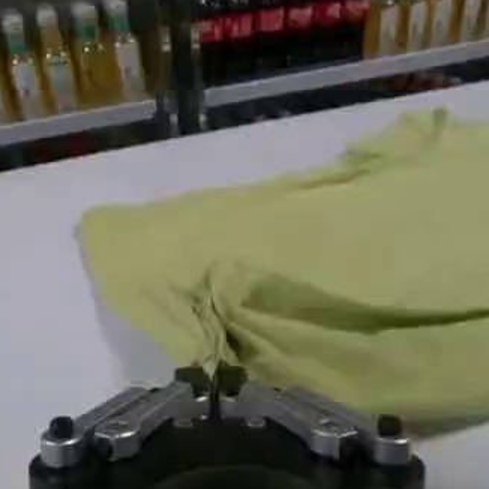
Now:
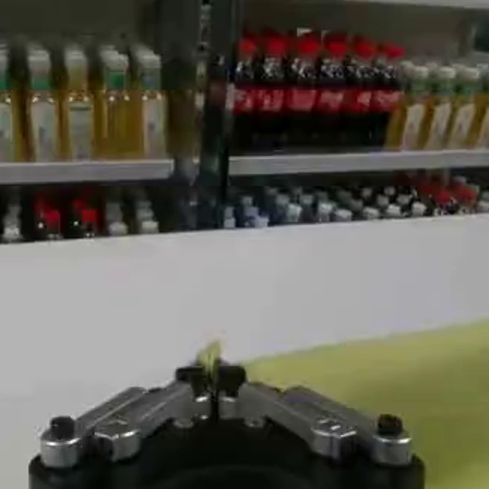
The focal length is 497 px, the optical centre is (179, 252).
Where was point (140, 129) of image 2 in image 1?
[117, 75]
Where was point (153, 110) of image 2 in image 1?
[127, 54]
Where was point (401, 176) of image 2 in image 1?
[384, 83]
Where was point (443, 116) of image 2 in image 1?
[419, 14]
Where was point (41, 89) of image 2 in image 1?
[19, 50]
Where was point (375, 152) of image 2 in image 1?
[353, 62]
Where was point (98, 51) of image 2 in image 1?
[69, 7]
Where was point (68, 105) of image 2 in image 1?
[47, 62]
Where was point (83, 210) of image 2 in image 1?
hidden
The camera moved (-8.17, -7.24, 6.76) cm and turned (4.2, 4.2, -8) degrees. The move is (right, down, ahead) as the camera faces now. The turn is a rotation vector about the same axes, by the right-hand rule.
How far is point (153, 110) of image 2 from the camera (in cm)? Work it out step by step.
In image 1: (127, 54)
Lens distortion: small
With the camera's turn undone = (127, 54) rotated by (-4.2, -4.2, 8) degrees = (117, 86)
Parallax in x = 117 - 153 = -36 px
Pixels from centre = 117 - 179 = -62 px
Depth = (focal length · move right - pixels from centre · move ahead) / parallax = (497 · (-8.17) - (-62) · 6.76) / (-36) = (-4060.49 - (-419.12)) / (-36) = -3641.37 / (-36) = 101.1 cm
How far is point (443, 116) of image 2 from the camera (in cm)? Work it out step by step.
In image 1: (419, 14)
Lens distortion: small
With the camera's turn undone = (419, 14) rotated by (-4.2, -4.2, 8) degrees = (396, 95)
Parallax in x = 396 - 443 = -47 px
Pixels from centre = 396 - 179 = 217 px
Depth = (focal length · move right - pixels from centre · move ahead) / parallax = (497 · (-8.17) - 217 · 6.76) / (-47) = (-4060.49 - 1466.92) / (-47) = -5527.41 / (-47) = 117.6 cm
